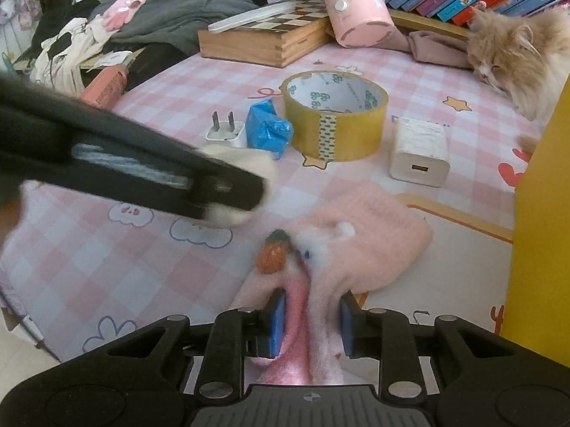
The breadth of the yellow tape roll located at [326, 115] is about 3.0 inches.
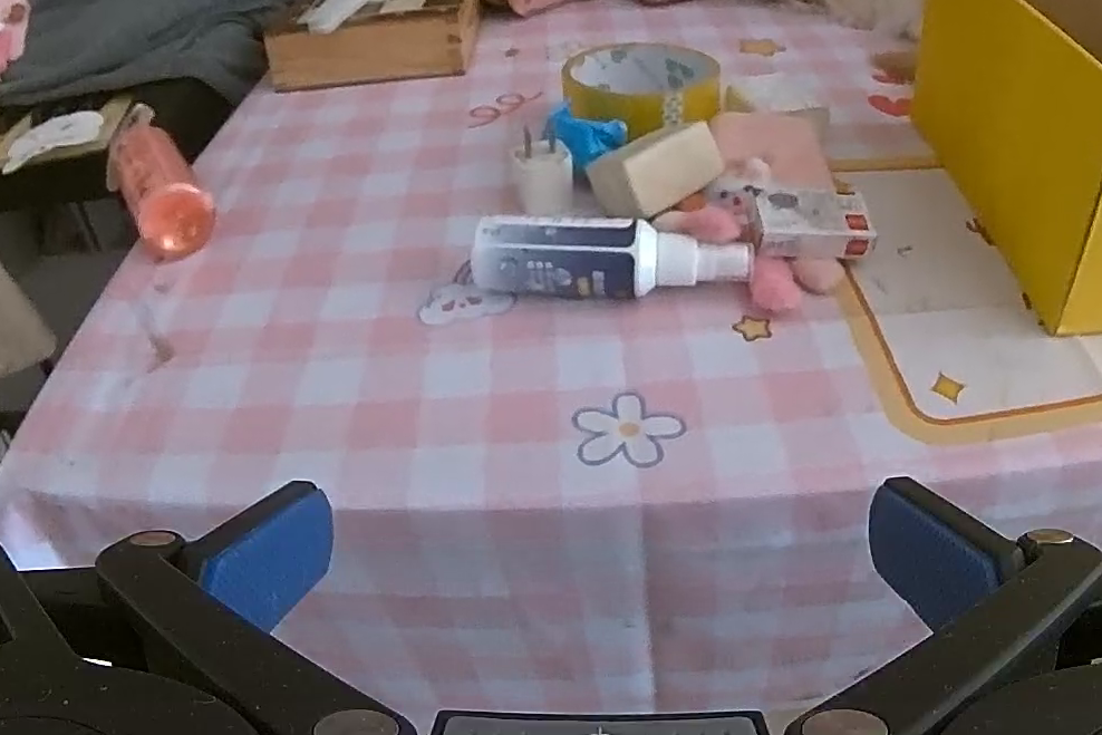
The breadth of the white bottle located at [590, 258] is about 1.3 inches.
